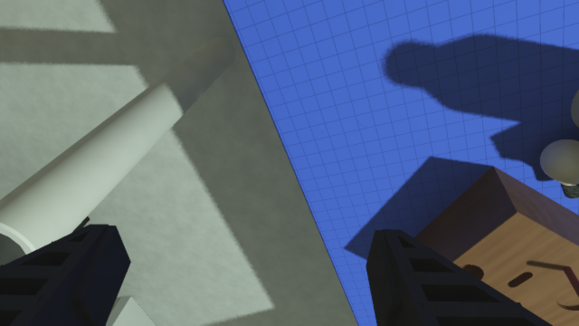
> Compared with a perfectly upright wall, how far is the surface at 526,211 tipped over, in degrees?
about 1°
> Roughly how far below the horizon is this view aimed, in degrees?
about 55°
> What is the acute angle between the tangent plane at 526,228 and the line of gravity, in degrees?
about 90°
